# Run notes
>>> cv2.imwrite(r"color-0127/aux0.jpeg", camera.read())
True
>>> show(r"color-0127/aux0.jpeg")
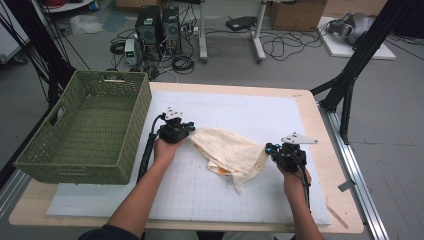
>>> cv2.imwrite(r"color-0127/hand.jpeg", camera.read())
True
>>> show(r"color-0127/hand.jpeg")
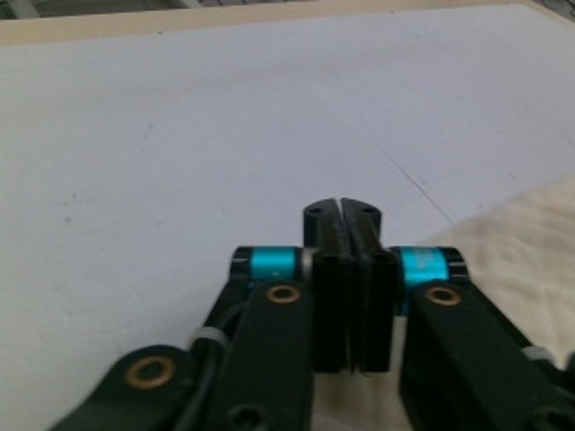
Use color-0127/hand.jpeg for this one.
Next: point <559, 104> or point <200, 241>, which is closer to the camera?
point <200, 241>
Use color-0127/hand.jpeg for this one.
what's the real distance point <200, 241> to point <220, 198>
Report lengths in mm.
24 millimetres
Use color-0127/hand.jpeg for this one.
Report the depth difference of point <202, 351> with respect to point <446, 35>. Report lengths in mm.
-262 millimetres
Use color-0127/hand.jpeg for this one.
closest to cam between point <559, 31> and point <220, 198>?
point <220, 198>
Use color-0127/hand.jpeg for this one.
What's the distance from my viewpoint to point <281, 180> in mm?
181 millimetres
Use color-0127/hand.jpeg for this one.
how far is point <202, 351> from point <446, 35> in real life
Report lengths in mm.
348 millimetres
